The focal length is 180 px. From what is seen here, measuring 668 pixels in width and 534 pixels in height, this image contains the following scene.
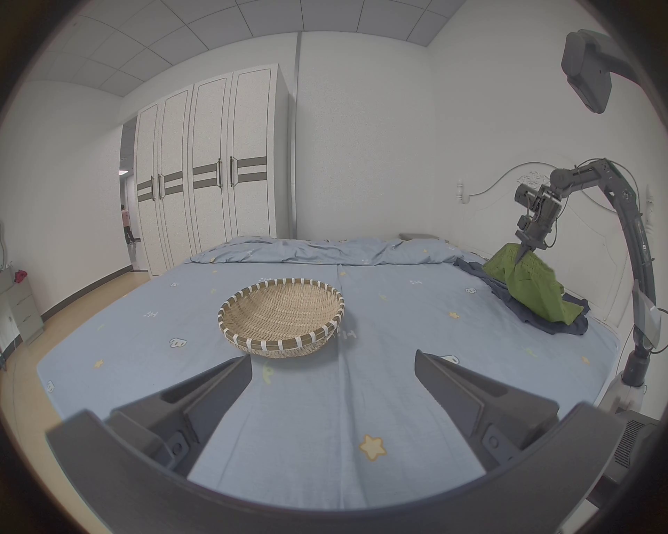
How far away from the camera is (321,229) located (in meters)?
1.902

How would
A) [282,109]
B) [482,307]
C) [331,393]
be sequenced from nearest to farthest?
1. [331,393]
2. [482,307]
3. [282,109]

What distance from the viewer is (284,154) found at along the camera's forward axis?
1477 millimetres

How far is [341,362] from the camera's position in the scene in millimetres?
317

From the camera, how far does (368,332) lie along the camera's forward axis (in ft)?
1.342

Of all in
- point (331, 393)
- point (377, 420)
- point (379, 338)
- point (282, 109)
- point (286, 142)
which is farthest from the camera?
point (286, 142)

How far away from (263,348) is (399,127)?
2222mm

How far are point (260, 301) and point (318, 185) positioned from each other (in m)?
1.587

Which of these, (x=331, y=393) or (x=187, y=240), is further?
(x=187, y=240)

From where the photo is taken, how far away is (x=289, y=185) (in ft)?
5.691

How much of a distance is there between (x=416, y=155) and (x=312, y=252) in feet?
5.539

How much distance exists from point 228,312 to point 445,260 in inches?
41.30

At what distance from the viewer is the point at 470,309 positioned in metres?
0.479

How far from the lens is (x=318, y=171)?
67.33 inches

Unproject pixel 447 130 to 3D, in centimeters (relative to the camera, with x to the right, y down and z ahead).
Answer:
(112.9, -134.1, 132.2)

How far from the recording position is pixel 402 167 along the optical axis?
1707 mm

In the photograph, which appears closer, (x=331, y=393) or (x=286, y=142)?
(x=331, y=393)

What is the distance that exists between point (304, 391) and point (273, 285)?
30.9cm

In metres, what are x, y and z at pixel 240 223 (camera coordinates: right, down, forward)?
(-0.747, -0.359, 1.345)

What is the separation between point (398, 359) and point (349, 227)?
168.9 centimetres

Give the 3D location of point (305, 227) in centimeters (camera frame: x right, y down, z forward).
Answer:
(-28.2, -42.7, 188.7)

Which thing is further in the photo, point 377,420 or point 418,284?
point 418,284

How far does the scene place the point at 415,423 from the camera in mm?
198
